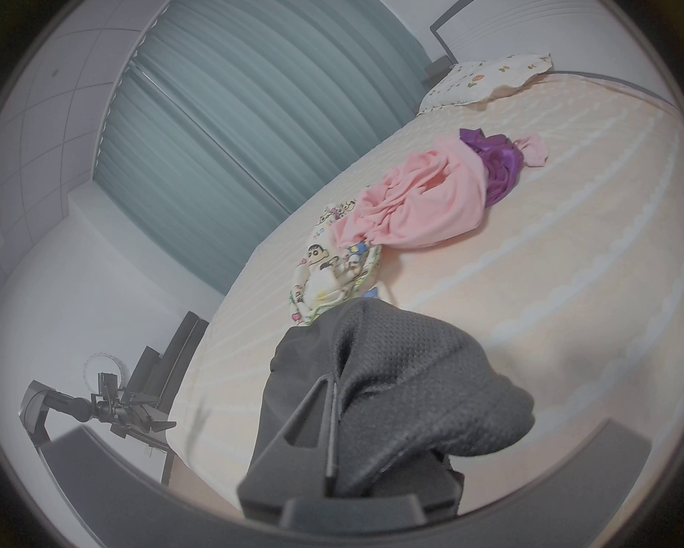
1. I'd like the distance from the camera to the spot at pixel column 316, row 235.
34.9 cm
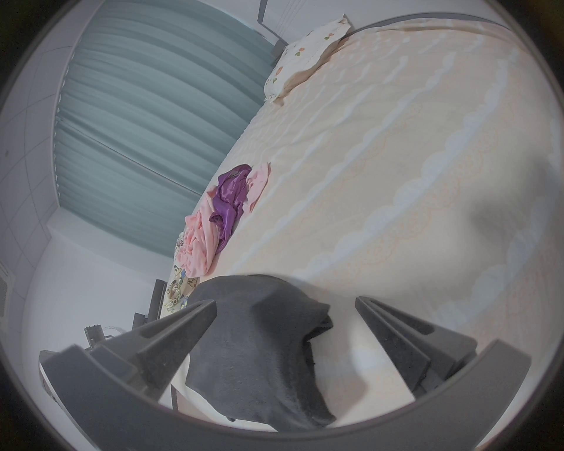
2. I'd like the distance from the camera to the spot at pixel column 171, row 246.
222.3 cm
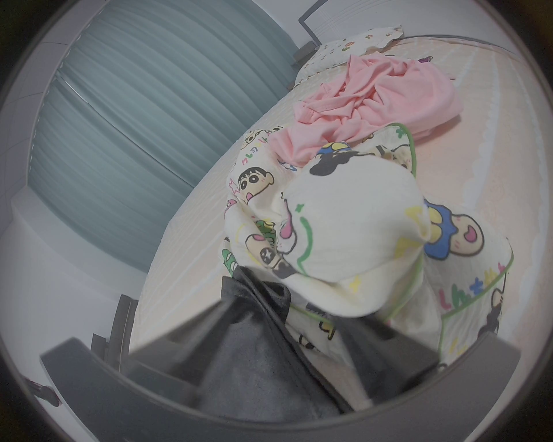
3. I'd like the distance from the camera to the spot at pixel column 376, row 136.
9.3 cm
